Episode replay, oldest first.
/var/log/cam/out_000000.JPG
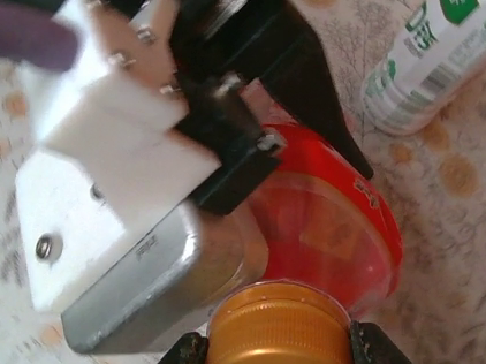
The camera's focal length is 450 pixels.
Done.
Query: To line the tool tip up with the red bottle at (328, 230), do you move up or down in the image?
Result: up
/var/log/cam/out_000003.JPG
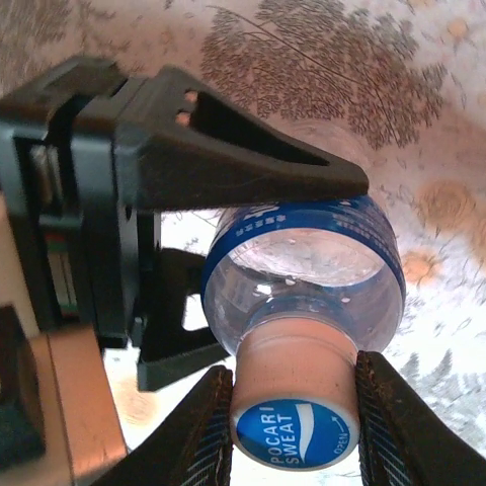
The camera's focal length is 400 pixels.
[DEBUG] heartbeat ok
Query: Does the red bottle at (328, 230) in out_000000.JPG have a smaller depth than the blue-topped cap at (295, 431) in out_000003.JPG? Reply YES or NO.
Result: NO
